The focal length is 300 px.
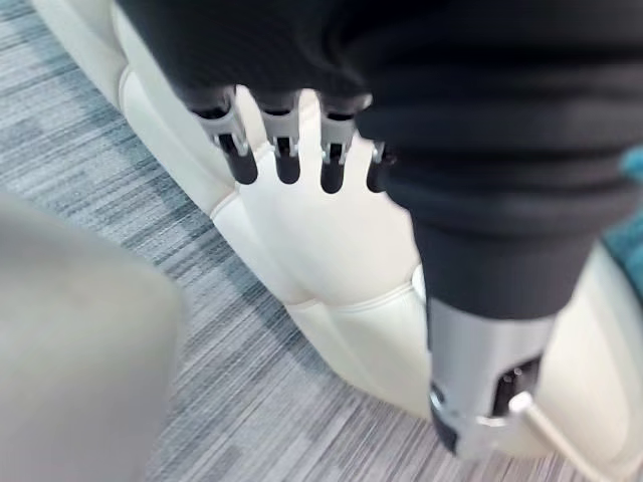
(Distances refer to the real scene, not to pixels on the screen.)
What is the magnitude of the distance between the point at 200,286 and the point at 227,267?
6.2cm

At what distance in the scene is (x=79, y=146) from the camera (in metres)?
0.53

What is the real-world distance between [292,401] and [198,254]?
0.36 meters

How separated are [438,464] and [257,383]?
0.53m

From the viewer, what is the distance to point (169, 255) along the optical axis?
22.35 inches

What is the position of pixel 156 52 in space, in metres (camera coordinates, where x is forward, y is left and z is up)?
(0.068, 0.039, 0.044)

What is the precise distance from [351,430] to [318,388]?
12.6 cm

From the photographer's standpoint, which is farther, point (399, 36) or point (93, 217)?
point (93, 217)

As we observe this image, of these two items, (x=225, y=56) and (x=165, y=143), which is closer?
(x=225, y=56)

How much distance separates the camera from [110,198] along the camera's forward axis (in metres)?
0.54

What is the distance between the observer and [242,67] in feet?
0.20

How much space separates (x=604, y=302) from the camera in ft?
0.85

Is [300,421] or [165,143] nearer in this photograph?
[165,143]

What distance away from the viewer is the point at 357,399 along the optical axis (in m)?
0.69

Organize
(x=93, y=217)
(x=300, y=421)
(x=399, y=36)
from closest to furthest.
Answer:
(x=399, y=36) → (x=93, y=217) → (x=300, y=421)

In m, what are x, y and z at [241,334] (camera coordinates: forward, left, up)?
(0.605, 0.174, -0.169)

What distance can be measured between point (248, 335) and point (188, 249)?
0.681 ft

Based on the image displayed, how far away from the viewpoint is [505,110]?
0.134ft

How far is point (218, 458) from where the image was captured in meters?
0.56

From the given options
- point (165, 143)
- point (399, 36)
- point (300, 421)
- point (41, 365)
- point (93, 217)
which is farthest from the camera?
point (300, 421)

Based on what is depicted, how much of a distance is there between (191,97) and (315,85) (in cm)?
4.8

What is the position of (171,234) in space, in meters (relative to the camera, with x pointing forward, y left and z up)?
(0.575, 0.299, 0.031)

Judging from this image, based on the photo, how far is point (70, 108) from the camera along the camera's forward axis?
53.6 cm
